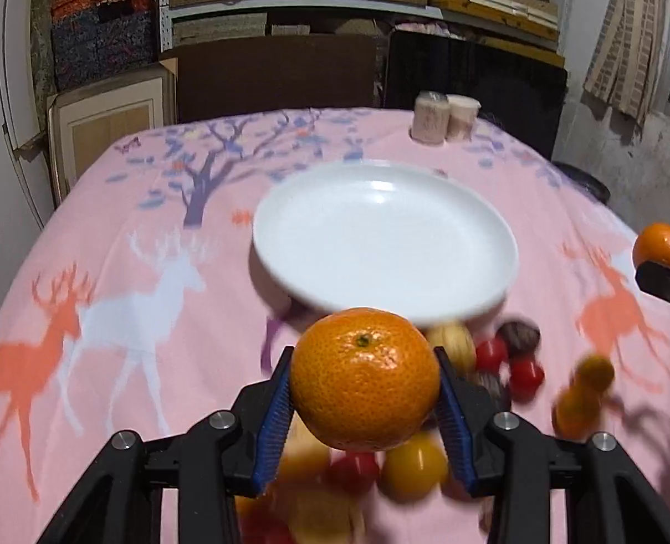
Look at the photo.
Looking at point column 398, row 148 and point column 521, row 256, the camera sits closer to point column 521, row 256.
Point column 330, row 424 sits 8.7 centimetres from the camera.
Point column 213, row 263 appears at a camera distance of 31.7 centimetres.
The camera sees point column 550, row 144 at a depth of 150.2 centimetres.
